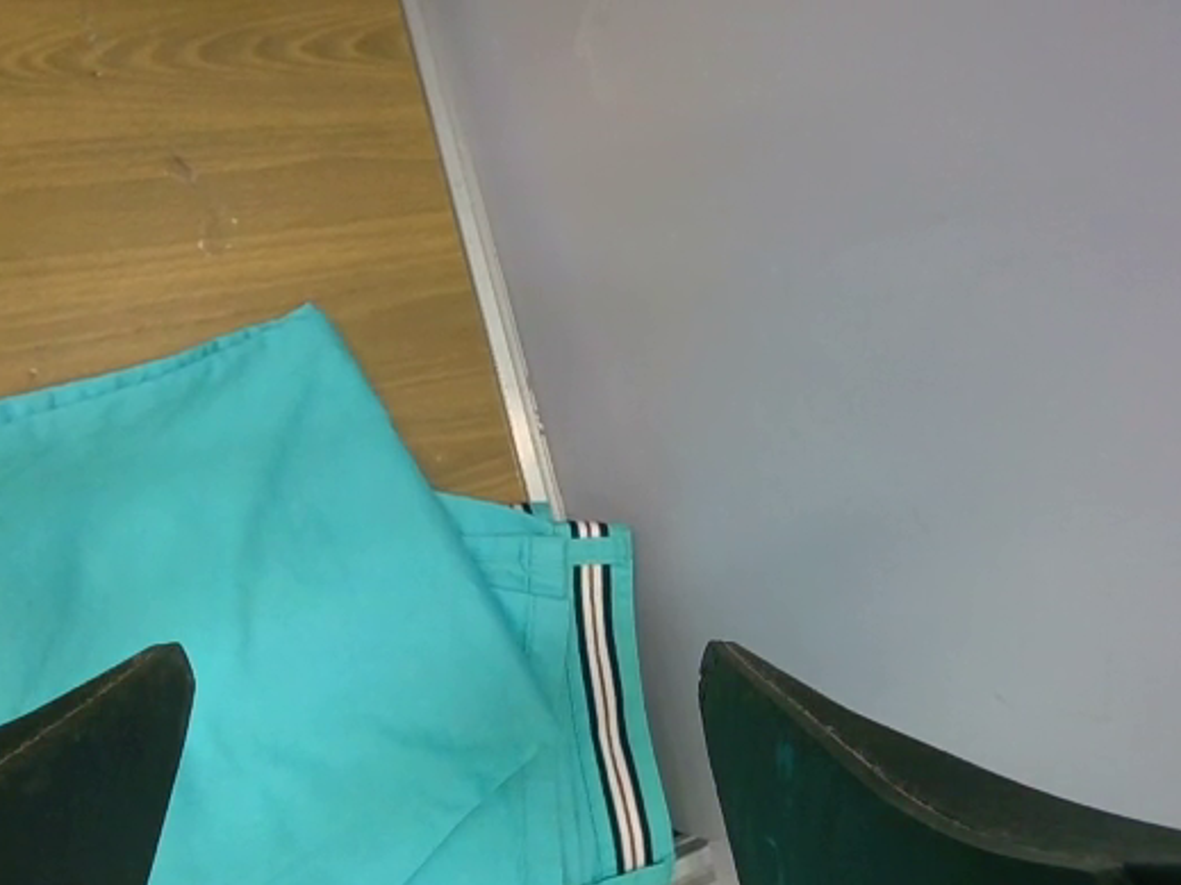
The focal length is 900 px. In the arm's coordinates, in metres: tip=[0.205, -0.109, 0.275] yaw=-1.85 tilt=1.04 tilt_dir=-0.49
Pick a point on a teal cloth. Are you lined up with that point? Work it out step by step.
Teal cloth: at (387, 842)
Where the gripper would land if it went straight down: (265, 666)
Error right in the image ~ 0.051 m
Error up in the image ~ -0.074 m
Image right, in the arm's axes = (cos(yaw), sin(yaw)) = (cos(-1.85), sin(-1.85)) = (-0.276, -0.961)
Image up, in the arm's axes = (-sin(yaw), cos(yaw)) = (0.961, -0.276)
Move = error right * image right + error up * image up = 0.051 * (-0.276, -0.961) + (-0.074) * (0.961, -0.276) = (-0.085, -0.029) m
New position = tip + move = (0.205, -0.109) + (-0.085, -0.029) = (0.120, -0.138) m
Distance to move = sqrt((-0.085)**2 + (-0.029)**2) = 0.090 m
Lined up (within 0.02 m)? 0.090 >= 0.02, so no
